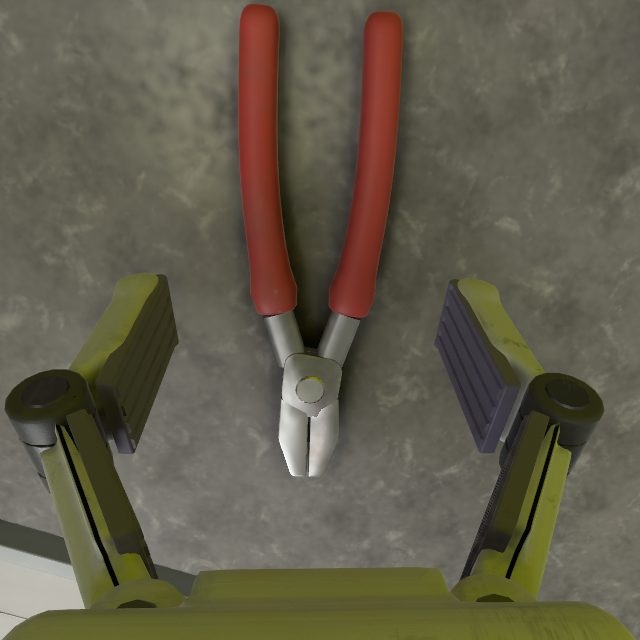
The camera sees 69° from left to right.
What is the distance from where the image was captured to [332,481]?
8.39 inches

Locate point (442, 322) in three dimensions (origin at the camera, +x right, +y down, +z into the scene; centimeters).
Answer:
(3.7, 0.1, 14.1)

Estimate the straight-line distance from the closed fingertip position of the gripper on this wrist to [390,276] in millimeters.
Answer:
61

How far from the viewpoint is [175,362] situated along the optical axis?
7.61 inches

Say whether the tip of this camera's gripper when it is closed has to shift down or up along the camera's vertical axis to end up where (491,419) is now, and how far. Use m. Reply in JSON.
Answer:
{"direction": "down", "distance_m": 0.022}

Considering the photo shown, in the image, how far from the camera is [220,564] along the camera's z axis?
0.22 m

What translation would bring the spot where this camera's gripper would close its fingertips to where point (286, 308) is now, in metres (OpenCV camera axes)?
(-0.009, -0.005, 0.037)

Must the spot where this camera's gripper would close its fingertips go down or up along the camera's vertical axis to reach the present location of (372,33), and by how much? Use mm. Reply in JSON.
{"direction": "up", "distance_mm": 93}

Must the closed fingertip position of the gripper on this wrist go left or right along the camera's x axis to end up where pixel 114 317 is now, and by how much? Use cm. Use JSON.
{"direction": "left", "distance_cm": 4.7}

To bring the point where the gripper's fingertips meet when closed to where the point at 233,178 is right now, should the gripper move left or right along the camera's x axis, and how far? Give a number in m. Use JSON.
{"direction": "left", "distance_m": 0.029}

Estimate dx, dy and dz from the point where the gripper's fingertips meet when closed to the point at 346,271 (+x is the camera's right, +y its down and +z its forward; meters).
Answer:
(0.013, -0.018, 0.035)

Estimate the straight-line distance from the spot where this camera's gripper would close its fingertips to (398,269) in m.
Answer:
0.06

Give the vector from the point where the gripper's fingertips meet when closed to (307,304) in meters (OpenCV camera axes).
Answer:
(-0.002, -0.007, 0.052)

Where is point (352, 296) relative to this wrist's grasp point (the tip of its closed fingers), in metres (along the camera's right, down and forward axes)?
(0.015, -0.009, 0.035)

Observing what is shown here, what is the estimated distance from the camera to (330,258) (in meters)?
0.18

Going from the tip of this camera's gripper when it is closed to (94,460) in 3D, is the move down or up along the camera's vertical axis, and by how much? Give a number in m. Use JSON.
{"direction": "down", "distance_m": 0.024}

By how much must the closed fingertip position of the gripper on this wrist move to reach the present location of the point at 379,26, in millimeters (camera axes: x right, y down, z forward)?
(22, -94, 13)

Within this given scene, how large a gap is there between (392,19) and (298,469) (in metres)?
0.17
